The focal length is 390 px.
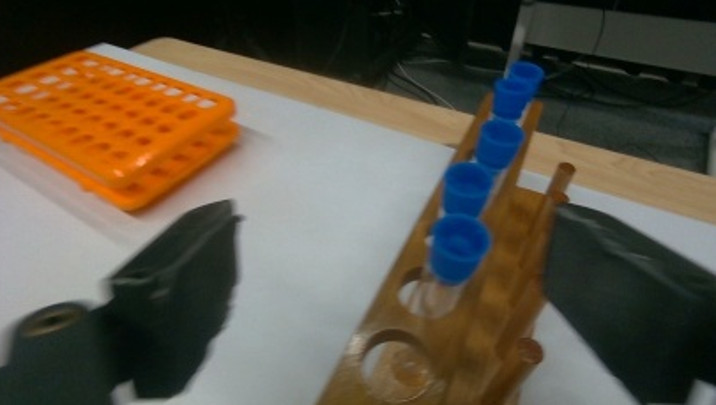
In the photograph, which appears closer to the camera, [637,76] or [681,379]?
[681,379]

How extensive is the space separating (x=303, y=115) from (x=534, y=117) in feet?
0.78

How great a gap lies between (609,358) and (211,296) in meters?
0.08

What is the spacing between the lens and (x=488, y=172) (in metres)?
0.13

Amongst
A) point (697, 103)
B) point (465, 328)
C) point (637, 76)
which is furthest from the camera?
point (637, 76)

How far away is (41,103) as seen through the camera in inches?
13.36

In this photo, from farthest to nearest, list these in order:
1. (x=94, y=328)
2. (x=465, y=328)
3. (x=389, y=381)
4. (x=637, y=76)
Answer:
(x=637, y=76) → (x=389, y=381) → (x=465, y=328) → (x=94, y=328)

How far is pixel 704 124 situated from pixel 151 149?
1.91m

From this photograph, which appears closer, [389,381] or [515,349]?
[515,349]

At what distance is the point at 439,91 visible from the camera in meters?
1.74

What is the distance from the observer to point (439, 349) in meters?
0.13

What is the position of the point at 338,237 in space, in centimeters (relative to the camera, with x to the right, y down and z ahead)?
(-1.4, 2.5, 27.7)

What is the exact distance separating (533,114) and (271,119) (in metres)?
0.26

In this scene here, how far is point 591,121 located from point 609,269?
1715mm

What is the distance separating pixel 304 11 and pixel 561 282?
5.033ft

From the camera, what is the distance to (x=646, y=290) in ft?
0.21

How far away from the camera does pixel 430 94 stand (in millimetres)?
1722

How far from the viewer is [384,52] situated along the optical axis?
70.38 inches

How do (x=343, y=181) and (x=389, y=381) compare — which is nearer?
(x=389, y=381)

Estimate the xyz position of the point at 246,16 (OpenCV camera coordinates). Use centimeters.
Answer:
(-43.7, -72.9, 149.0)

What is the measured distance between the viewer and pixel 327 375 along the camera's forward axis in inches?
8.10

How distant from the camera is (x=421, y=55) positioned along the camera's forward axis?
2.01 m

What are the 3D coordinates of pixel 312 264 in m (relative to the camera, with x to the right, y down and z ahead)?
(-0.031, 0.042, 0.260)
